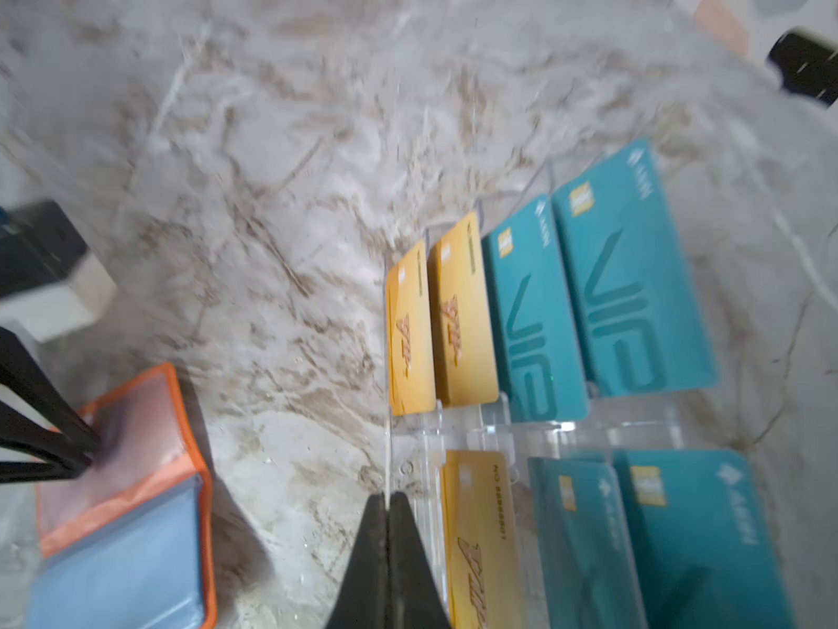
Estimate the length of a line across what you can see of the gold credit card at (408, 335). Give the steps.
True span: about 8.3 cm
Endpoints: (403, 257), (413, 413)
Apparent span = sqrt((413 - 403)^2 + (413 - 257)^2) = 156 px
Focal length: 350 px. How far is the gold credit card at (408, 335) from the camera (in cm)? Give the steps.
Distance = focal length * true span / apparent span = 350 * 8.3 / 156 = 18.6 cm
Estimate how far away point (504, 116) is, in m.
0.274
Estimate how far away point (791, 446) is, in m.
0.194
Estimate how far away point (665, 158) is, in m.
0.253
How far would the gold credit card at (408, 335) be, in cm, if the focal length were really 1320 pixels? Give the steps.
Distance = focal length * true span / apparent span = 1320 * 8.3 / 156 = 70.2 cm
